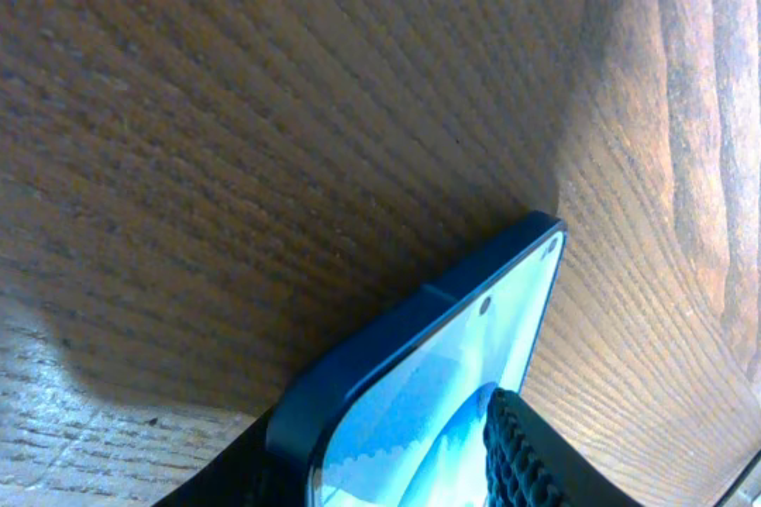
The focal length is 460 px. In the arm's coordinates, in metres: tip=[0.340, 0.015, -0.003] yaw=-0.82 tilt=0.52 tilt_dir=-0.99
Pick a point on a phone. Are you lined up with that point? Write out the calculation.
Phone: at (376, 423)
Spot straight below the gripper: (395, 415)
Error right in the picture ≈ -0.009 m
Error up in the picture ≈ 0.012 m
Picture right, in the arm's axes = (cos(yaw), sin(yaw)) = (cos(-0.82), sin(-0.82)) = (0.682, -0.731)
Picture up, in the arm's axes = (-sin(yaw), cos(yaw)) = (0.731, 0.682)
Move = error right · picture right + error up · picture up = -0.009 · (0.682, -0.731) + 0.012 · (0.731, 0.682) = (0.003, 0.015) m
Target = tip + move = (0.340, 0.015) + (0.003, 0.015) = (0.343, 0.030) m
Length of the move = √(0.003² + 0.015²) = 0.015 m
Lined up (within 0.02 m)? 0.015 < 0.02, so yes
